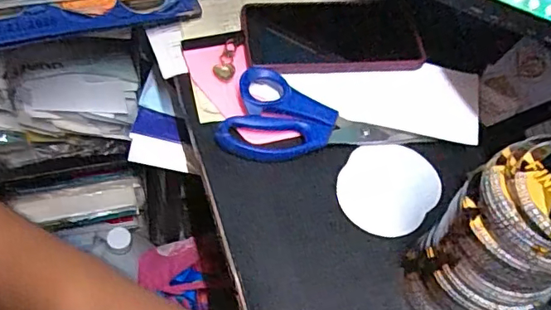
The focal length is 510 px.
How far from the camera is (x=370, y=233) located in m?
0.417

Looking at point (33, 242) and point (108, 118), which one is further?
point (108, 118)

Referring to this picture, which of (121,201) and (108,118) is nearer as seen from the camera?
(108,118)

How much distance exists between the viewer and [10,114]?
0.660 m

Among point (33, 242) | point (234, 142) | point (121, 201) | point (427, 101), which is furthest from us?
point (121, 201)

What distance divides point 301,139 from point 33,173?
505 mm

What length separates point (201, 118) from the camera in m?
0.452

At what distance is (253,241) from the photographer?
0.401m

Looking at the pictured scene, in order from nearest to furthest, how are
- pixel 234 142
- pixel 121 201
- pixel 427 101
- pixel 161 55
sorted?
pixel 234 142 < pixel 161 55 < pixel 427 101 < pixel 121 201

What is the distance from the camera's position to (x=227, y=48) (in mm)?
496

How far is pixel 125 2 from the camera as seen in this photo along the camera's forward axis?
1.611 feet

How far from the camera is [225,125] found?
438 mm

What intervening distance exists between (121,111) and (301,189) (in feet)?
1.084

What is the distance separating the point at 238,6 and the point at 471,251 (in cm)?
33.4

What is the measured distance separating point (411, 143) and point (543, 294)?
7.05 inches

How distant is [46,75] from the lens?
24.49 inches

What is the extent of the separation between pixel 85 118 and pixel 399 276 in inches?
17.31

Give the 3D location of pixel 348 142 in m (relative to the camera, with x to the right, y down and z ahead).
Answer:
(0.061, -0.011, 0.455)

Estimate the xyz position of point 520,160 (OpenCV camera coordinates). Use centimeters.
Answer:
(13.9, 0.4, 31.2)

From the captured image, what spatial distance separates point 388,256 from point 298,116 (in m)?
0.139

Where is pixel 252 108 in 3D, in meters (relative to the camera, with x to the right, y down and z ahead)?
(-0.022, -0.040, 0.443)

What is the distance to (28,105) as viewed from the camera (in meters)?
0.605

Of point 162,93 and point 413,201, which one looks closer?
point 413,201
